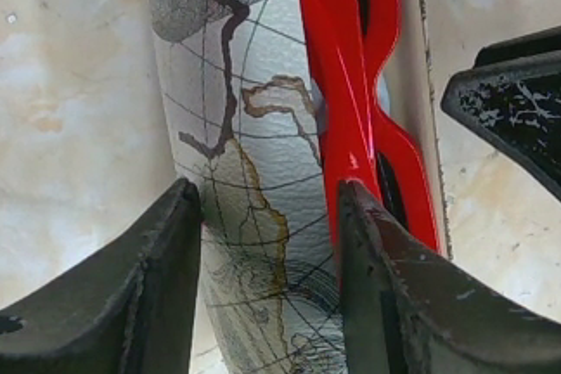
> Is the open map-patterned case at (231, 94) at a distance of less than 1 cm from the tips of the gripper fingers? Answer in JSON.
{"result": false}
